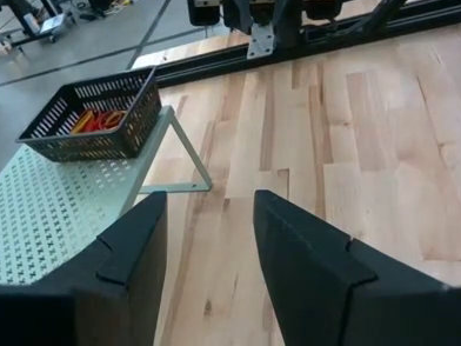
The left-right offset of the small black slotted basket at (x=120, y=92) with respect to the end effector is 8.4 cm left.
Relative to the camera, the small black slotted basket sits at a depth of 48.1 cm.
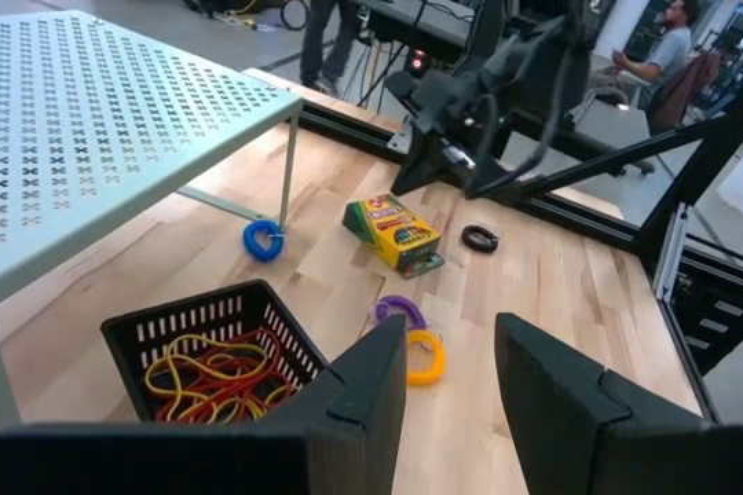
The left-right offset of the black basket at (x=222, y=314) with respect to the end effector is 15.8 cm left.
Relative to the camera, the black basket sits at a depth of 34.0 cm.
